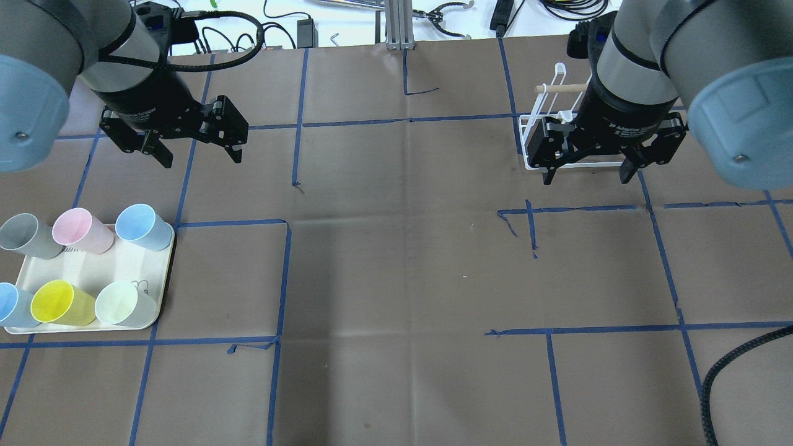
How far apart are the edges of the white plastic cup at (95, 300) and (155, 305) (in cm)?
9.5
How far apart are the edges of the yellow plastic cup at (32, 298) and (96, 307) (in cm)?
11.0
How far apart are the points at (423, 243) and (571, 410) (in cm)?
38.7
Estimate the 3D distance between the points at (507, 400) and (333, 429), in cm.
29.9
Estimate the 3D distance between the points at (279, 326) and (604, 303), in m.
0.601
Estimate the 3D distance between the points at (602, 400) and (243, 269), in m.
0.694
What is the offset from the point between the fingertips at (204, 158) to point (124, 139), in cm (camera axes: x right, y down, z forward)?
-6.2, -1.1, -6.7
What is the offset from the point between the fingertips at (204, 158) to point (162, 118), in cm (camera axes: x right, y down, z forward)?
1.5, -2.1, -12.7
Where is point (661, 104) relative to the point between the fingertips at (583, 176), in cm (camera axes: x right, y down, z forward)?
0.3, -4.6, -15.5
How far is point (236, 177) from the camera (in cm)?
94.4
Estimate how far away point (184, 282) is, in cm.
85.5
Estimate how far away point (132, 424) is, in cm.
74.8
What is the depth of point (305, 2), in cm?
127.6
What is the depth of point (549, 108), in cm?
94.3
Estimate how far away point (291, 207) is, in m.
0.910
